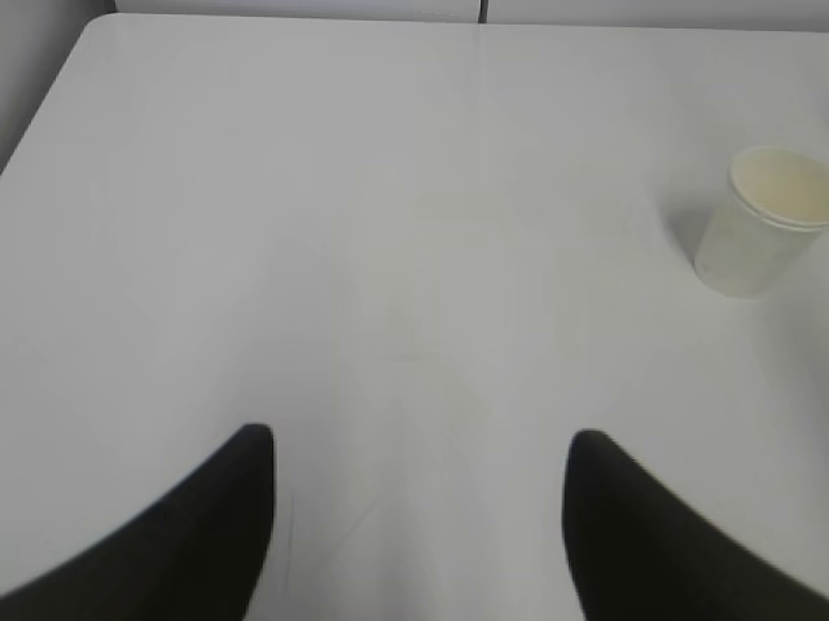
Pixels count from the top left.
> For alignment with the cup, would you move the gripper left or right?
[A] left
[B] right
[B]
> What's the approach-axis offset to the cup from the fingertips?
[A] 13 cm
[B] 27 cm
[B]
